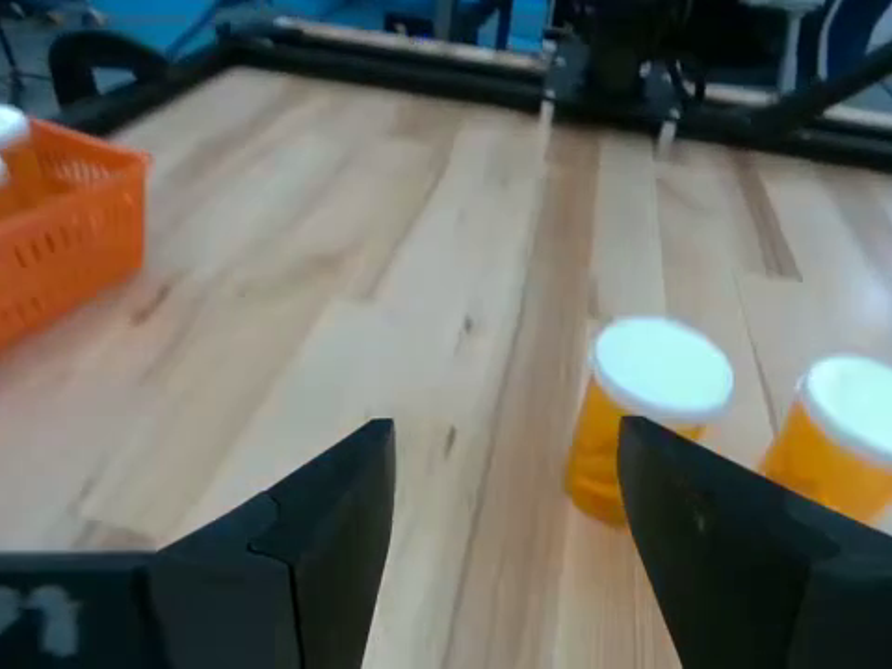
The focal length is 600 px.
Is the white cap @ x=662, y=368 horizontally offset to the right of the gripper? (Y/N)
Y
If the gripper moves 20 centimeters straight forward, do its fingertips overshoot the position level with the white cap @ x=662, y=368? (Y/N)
Y
